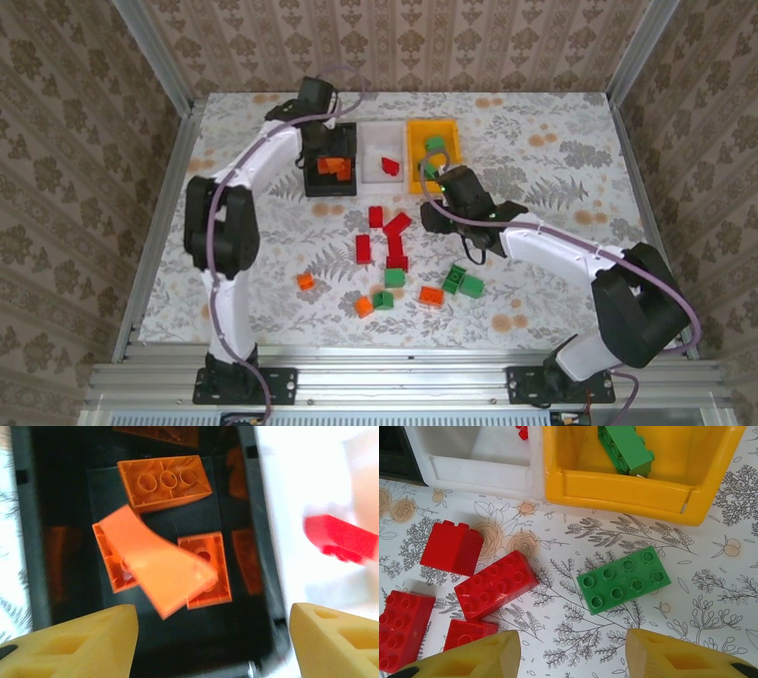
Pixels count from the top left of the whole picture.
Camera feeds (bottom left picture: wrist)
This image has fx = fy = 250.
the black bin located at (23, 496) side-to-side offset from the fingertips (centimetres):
8.9 to the left
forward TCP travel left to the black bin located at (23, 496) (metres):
0.040
